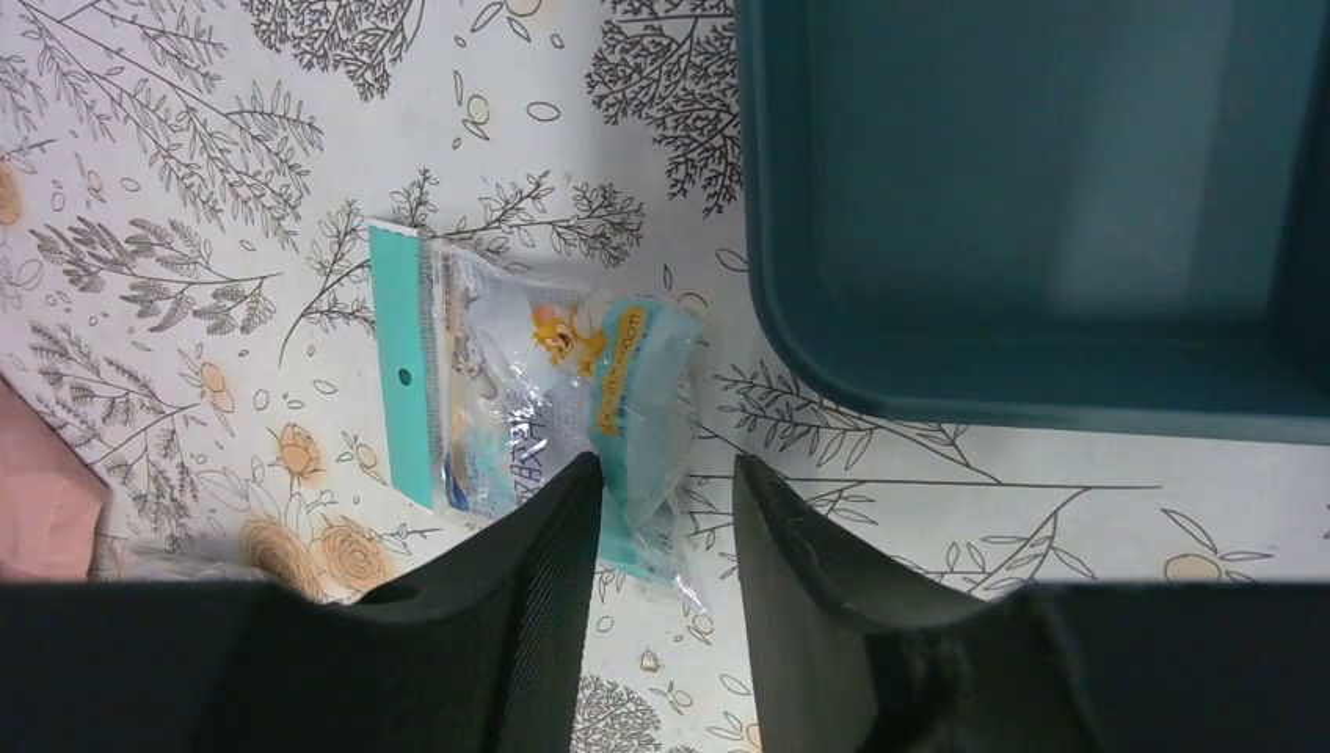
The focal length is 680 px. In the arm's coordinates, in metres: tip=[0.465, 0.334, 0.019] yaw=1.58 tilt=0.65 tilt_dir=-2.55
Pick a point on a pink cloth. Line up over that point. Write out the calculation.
Pink cloth: at (52, 493)
Where the gripper would land: (667, 467)
Error right in the image ≈ -0.261 m
Error up in the image ≈ -0.060 m
Image right, in the arm's axes = (cos(yaw), sin(yaw)) = (cos(1.58), sin(1.58)) = (-0.009, 1.000)
Image up, in the arm's axes = (-sin(yaw), cos(yaw)) = (-1.000, -0.009)
Move = error right × image right + error up × image up = -0.261 × (-0.009, 1.000) + (-0.060) × (-1.000, -0.009) = (0.062, -0.260) m
Goal = tip + move = (0.465, 0.334) + (0.062, -0.260) = (0.527, 0.074) m
Distance to move = √(0.062² + (-0.260)²) = 0.267 m
Lined up before moving (within 0.02 m)? 0.267 ≥ 0.02, so no
